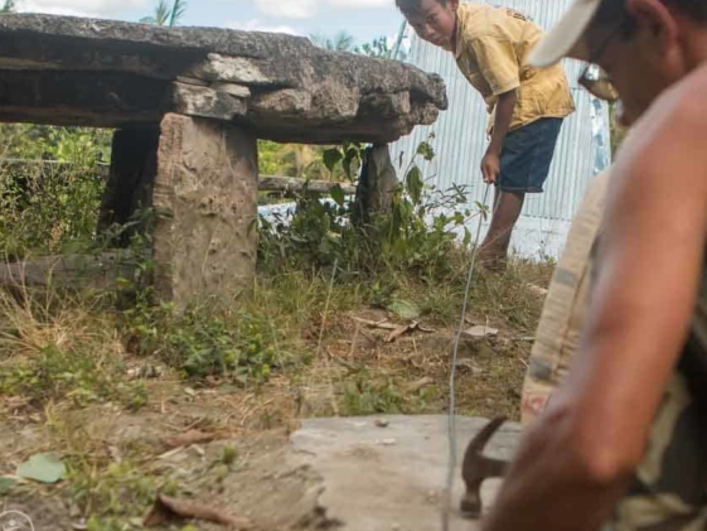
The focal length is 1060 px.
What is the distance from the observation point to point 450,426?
2.79 meters

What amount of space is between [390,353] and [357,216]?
1378 millimetres

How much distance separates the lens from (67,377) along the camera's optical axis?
345cm

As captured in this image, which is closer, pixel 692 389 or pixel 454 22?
pixel 692 389

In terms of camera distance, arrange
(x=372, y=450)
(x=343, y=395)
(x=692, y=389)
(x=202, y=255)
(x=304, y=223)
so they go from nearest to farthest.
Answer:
(x=692, y=389)
(x=372, y=450)
(x=343, y=395)
(x=202, y=255)
(x=304, y=223)

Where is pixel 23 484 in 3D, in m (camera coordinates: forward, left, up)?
(2.89, 0.90, -0.60)

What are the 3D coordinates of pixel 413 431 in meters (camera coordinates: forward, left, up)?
(2.96, -0.17, -0.46)

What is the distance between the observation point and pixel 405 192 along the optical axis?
5452mm

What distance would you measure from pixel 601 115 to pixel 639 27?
7106mm

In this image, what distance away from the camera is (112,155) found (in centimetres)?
580

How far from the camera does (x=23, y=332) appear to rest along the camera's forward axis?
3.80 m

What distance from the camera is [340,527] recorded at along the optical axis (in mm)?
2222

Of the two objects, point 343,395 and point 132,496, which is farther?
point 343,395

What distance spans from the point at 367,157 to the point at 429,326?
1.32m

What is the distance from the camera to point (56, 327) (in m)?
3.80

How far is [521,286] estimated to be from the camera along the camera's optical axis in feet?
17.0

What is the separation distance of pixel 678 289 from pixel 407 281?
12.0 feet

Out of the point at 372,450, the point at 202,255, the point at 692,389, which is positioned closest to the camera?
the point at 692,389

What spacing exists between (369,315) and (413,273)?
0.61 meters

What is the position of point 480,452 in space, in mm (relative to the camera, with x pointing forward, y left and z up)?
(2283, -274, -402)

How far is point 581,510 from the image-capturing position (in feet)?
4.55

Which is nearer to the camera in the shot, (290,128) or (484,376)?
(484,376)

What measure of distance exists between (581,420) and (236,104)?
3.14 meters
